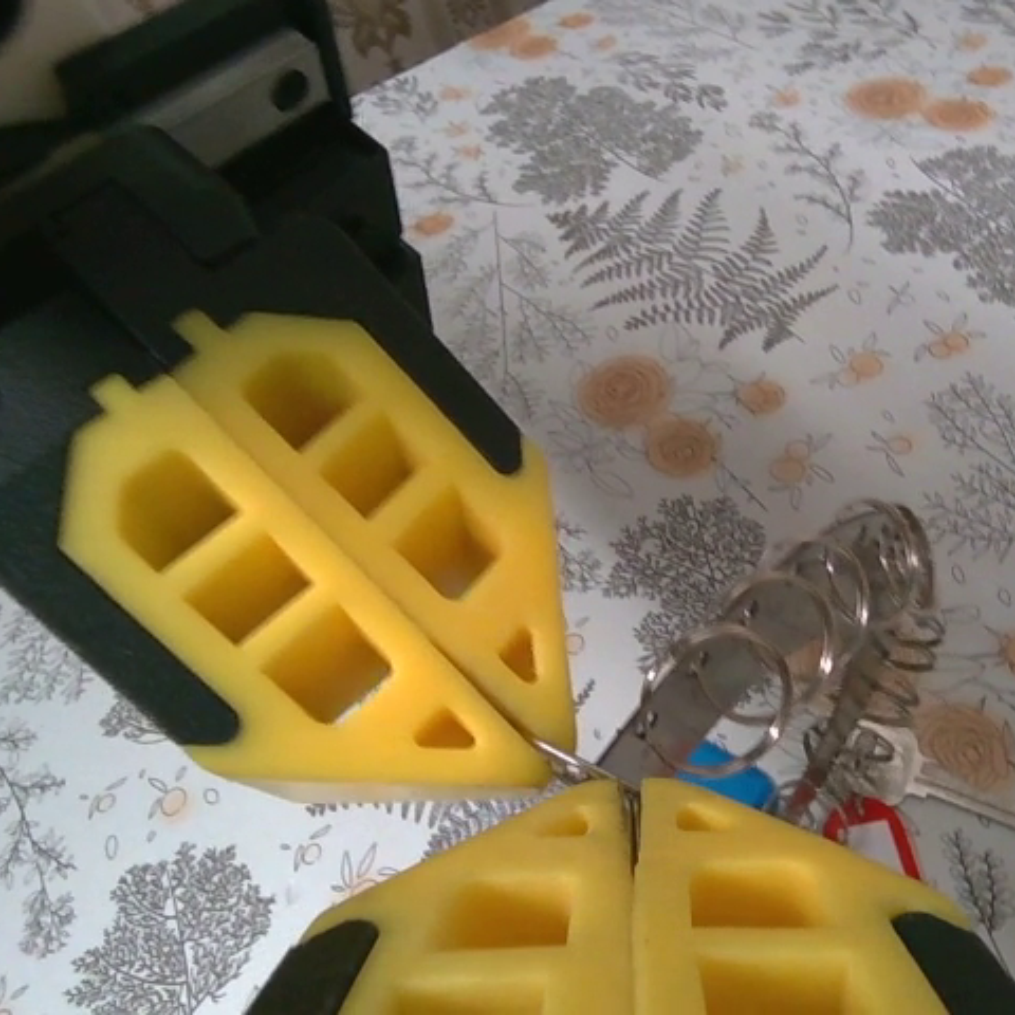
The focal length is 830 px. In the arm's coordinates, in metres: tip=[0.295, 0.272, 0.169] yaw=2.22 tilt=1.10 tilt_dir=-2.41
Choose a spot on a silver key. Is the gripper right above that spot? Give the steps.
Silver key: at (908, 772)
Going straight down, the gripper lands at: (724, 999)
Offset right in the image ≈ 0.058 m
Offset up in the image ≈ 0.055 m
Image right, in the arm's axes = (cos(yaw), sin(yaw)) = (cos(2.22), sin(2.22)) = (-0.605, 0.797)
Image up, in the arm's axes = (-sin(yaw), cos(yaw)) = (-0.797, -0.605)
Move = offset right × image right + offset up × image up = 0.058 × (-0.605, 0.797) + 0.055 × (-0.797, -0.605) = (-0.079, 0.013) m
New position = tip + move = (0.295, 0.272) + (-0.079, 0.013) = (0.216, 0.285) m
Length of the move = √((-0.079)² + 0.013²) = 0.080 m
Lined up (within 0.02 m)? 0.080 ≥ 0.02, so no
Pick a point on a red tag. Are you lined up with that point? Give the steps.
Red tag: at (872, 829)
Going straight down, the gripper lands at: (724, 999)
Offset right in the image ≈ 0.045 m
Offset up in the image ≈ 0.040 m
Image right, in the arm's axes = (cos(yaw), sin(yaw)) = (cos(2.22), sin(2.22)) = (-0.605, 0.797)
Image up, in the arm's axes = (-sin(yaw), cos(yaw)) = (-0.797, -0.605)
Move = offset right × image right + offset up × image up = 0.045 × (-0.605, 0.797) + 0.040 × (-0.797, -0.605) = (-0.059, 0.012) m
New position = tip + move = (0.295, 0.272) + (-0.059, 0.012) = (0.236, 0.284) m
Length of the move = √((-0.059)² + 0.012²) = 0.060 m
Lined up (within 0.02 m)? 0.060 ≥ 0.02, so no
